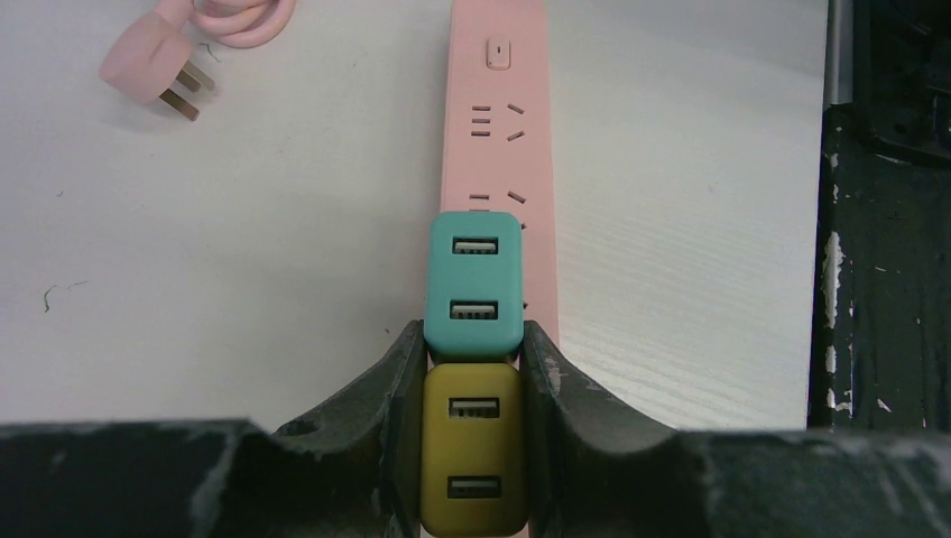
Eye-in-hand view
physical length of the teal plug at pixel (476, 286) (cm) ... 4
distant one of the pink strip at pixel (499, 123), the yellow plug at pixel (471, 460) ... pink strip
